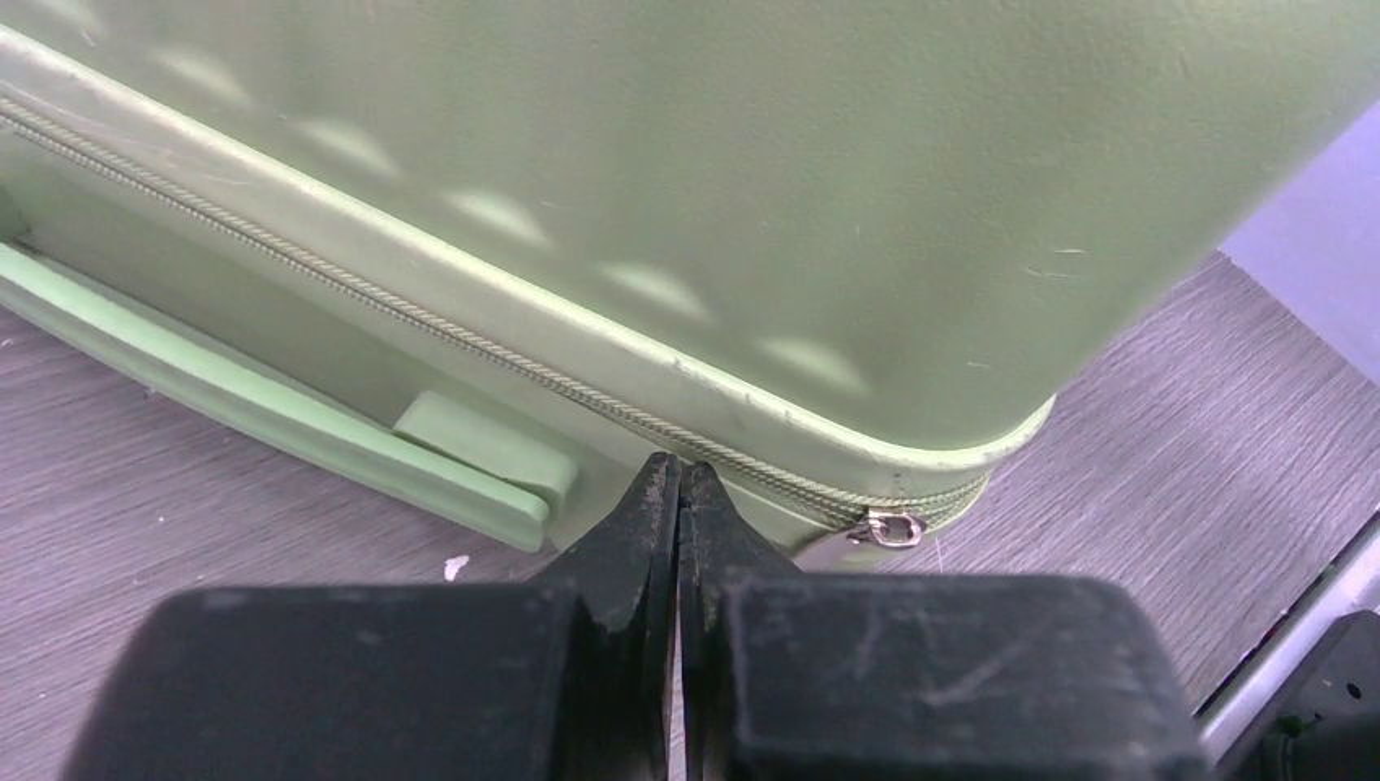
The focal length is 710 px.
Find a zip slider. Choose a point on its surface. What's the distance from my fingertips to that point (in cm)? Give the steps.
Where the fingertips would meet: pixel (677, 479), depth ≈ 14.9 cm
Zip slider: pixel (889, 529), depth ≈ 14.2 cm
Ahead = object depth - fingertip depth = 14.2 - 14.9 = -0.7 cm
Right of the fingertips ≈ 4.3 cm
Down from the fingertips ≈ 0.9 cm
Distance = √(ahead² + right² + down²) = √((-0.7)² + 4.3² + 0.9²) = 4.4 cm
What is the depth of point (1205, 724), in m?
0.277
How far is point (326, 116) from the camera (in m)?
0.120
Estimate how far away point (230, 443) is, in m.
0.251
